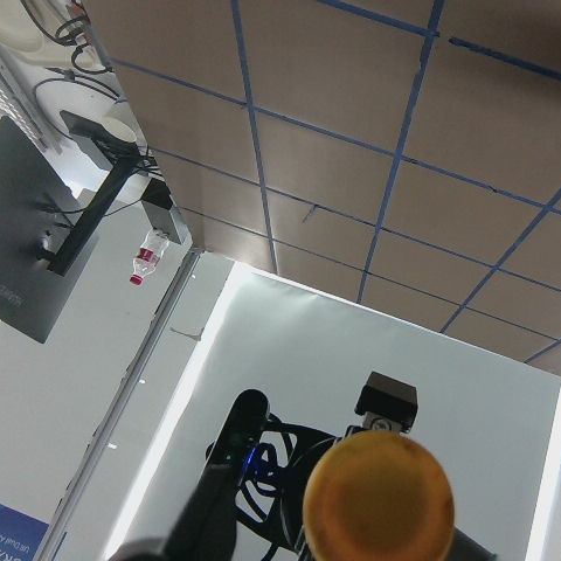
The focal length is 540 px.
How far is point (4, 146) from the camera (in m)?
1.027
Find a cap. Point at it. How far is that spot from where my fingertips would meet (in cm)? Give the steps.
Where the fingertips would meet: at (396, 476), depth ≈ 16.0 cm
Cap: at (381, 498), depth ≈ 15.9 cm
Ahead = object depth - fingertip depth = 15.9 - 16.0 = -0.1 cm
Right of the fingertips ≈ -0.4 cm
Down from the fingertips ≈ 0.6 cm
Total distance = √(ahead² + right² + down²) = √((-0.1)² + (-0.4)² + 0.6²) = 0.7 cm
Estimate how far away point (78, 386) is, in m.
2.341
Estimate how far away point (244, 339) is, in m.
2.366
